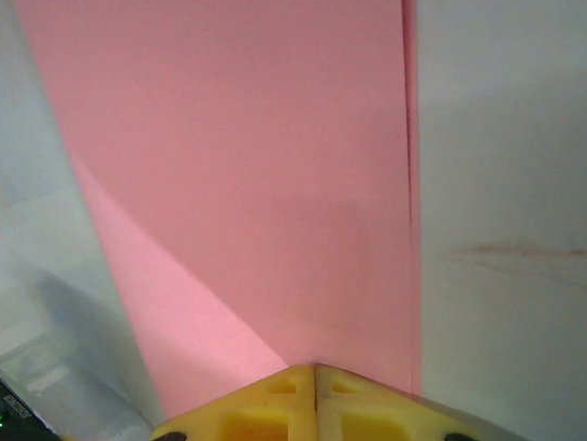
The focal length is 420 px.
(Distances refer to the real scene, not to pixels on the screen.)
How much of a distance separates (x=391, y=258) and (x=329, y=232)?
12 mm

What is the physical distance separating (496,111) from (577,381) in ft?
0.128

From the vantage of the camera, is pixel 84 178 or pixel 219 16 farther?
pixel 84 178

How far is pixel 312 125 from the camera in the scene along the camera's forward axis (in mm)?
69

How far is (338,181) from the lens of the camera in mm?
70

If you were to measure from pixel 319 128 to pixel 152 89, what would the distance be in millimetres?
43

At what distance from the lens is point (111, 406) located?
0.658ft

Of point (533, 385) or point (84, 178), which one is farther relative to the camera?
point (84, 178)

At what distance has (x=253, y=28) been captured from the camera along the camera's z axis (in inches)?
2.76

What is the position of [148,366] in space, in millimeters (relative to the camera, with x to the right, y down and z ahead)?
(-51, 51, 148)

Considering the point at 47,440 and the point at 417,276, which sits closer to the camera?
the point at 417,276

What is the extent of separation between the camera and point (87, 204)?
0.131 metres

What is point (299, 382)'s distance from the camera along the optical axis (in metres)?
0.081

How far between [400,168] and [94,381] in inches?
7.84

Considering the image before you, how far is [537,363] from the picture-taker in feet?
0.194

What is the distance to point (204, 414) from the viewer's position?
6.9 centimetres

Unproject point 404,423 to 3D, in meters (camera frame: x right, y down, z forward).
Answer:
(0.018, 0.033, 0.068)

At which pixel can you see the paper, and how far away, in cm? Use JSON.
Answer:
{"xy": [259, 159], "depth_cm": 7.9}
